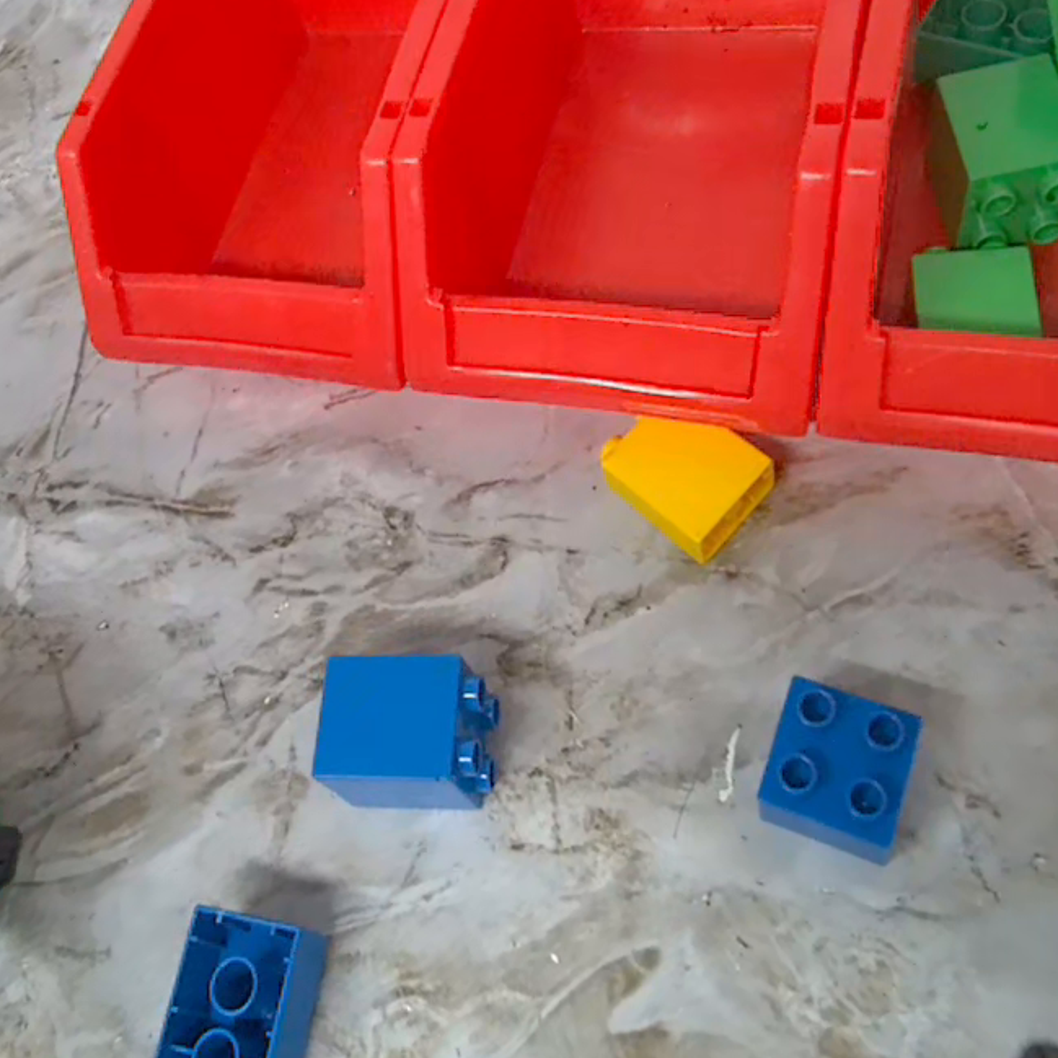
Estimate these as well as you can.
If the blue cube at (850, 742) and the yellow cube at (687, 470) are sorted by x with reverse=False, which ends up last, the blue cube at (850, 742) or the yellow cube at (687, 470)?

the blue cube

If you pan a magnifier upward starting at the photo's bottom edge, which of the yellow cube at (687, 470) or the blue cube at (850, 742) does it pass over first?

the blue cube

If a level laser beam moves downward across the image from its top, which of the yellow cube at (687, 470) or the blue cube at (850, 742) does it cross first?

the yellow cube

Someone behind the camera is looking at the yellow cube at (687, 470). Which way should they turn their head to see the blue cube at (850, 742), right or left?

right

